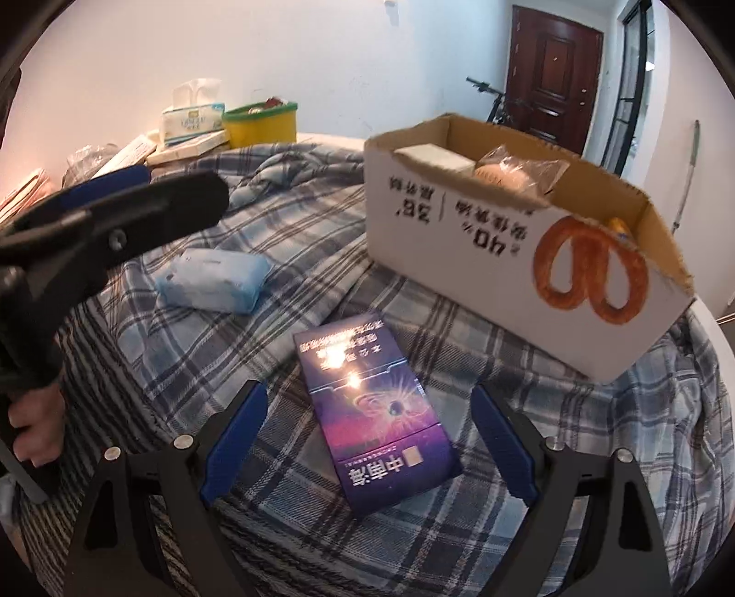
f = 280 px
[INFO] less depth (the spot at pixel (443,153) vs the spot at pixel (359,247)): the spot at pixel (443,153)
[INFO] lens-to-spot at pixel (353,385) distance: 12.6 centimeters
[INFO] point-to-point distance the spot at pixel (280,274)–the spot at pixel (224,170): 22.0 centimeters
[INFO] the spot at pixel (224,170)-the spot at pixel (516,179) closer to camera: the spot at pixel (516,179)
